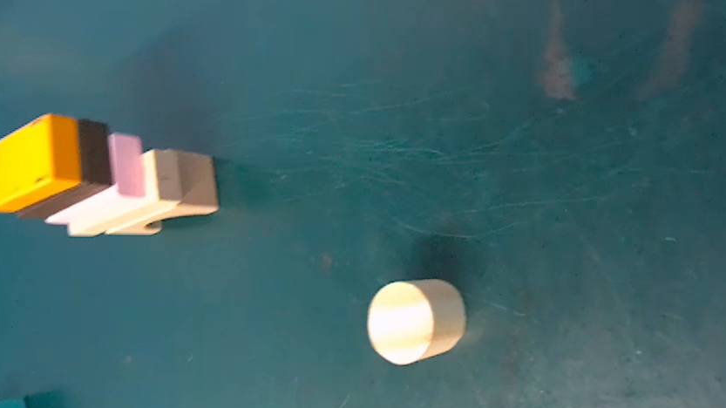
Q: When the tan cylinder at [414, 321] and the orange brick at [29, 164] are slid together sideways, which edge of the tan cylinder at [414, 321] makes contact, right or left?
A: Left
Q: If the picture were rotated 90 degrees clockwise, would the tan cylinder at [414, 321] appear below or above the orange brick at [29, 164]?
A: Below
Q: Which is safer from a crop that removes the top part of the photo, the orange brick at [29, 164] or the tan cylinder at [414, 321]?
A: The tan cylinder
